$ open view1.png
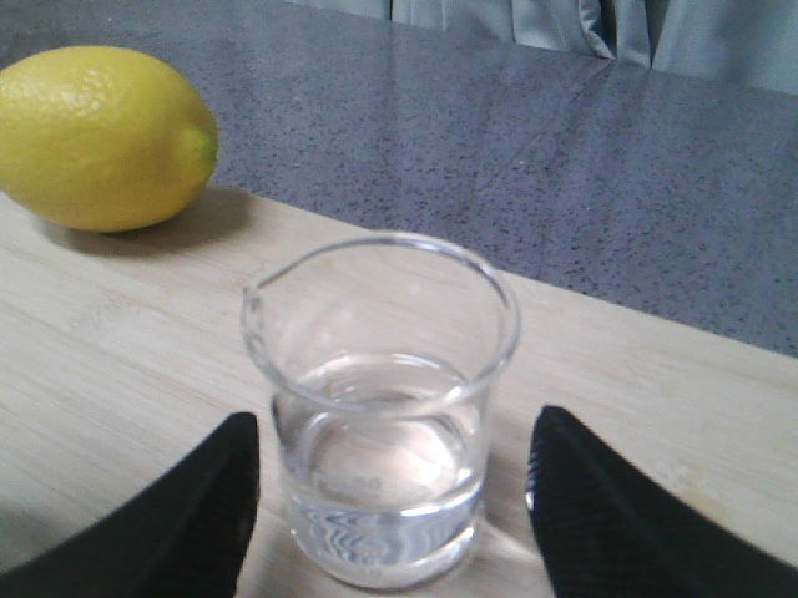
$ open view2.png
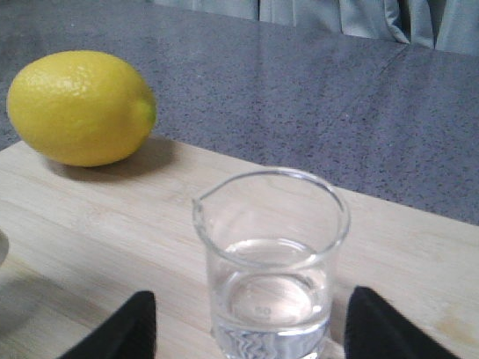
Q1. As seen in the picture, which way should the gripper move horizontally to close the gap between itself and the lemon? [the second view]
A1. left

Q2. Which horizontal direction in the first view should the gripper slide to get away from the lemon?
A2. right

